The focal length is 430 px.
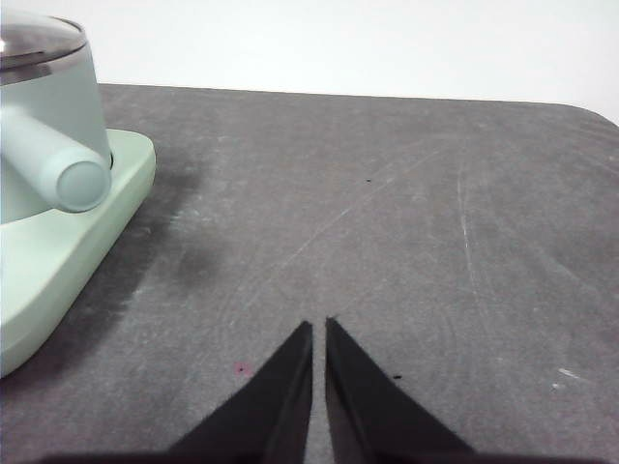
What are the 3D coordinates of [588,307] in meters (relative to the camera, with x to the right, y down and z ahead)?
(0.192, 0.055, 0.310)

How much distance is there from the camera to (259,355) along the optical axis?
260 mm

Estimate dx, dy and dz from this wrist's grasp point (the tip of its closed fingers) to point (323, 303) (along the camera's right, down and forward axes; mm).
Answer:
(3, 20, 177)

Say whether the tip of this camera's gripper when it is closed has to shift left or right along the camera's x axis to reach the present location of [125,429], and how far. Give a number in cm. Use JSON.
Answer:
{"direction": "left", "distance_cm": 9.6}

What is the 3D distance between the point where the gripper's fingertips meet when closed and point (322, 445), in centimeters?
12.1

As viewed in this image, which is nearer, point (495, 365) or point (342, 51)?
point (495, 365)

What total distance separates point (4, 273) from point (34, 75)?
11.0 cm

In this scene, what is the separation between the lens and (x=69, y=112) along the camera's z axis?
0.270 meters

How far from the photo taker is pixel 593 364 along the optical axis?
0.268 meters

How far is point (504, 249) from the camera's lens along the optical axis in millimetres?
363

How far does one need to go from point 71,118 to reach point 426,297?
10.25 inches

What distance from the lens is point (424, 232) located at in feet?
1.243

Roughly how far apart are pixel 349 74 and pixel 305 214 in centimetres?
36.5

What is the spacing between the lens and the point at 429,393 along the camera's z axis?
24.5 cm

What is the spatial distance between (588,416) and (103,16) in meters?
0.734

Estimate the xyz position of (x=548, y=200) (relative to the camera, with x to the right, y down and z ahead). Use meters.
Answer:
(0.232, -0.030, 0.439)

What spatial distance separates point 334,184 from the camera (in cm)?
44.4

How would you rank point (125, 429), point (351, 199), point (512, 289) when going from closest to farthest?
point (125, 429) < point (512, 289) < point (351, 199)

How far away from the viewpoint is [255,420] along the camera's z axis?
0.074 m

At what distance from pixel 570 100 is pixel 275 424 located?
0.768 metres

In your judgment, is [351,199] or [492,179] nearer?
[351,199]

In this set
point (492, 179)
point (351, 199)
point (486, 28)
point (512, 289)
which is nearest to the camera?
point (512, 289)

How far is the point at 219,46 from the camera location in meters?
0.656

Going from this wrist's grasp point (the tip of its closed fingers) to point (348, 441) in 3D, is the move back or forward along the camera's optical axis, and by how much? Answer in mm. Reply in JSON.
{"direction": "back", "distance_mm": 37}

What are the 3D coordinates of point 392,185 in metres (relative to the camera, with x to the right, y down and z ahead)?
(0.077, -0.047, 0.449)

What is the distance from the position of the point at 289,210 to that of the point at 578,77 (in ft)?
1.783

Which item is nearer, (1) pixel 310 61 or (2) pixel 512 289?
(2) pixel 512 289
